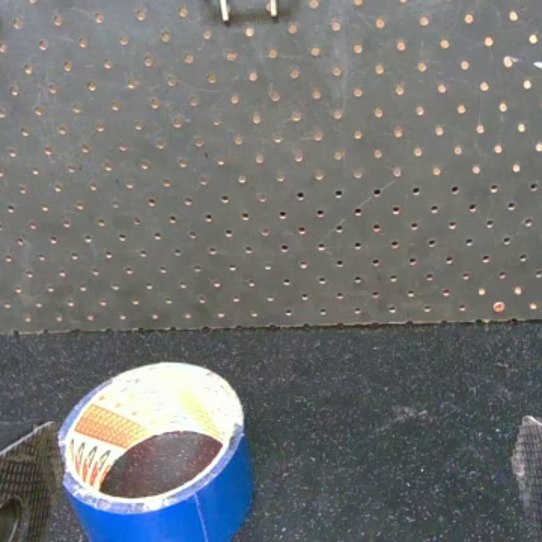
* **Tool tip up/down in camera frame to the blue tape roll at x=197, y=512:** down
* **the blue tape roll at x=197, y=512 along-axis offset from the fingertips:** 66 millimeters
* **L/R of the blue tape roll at x=197, y=512 w.r.t. gripper:** left
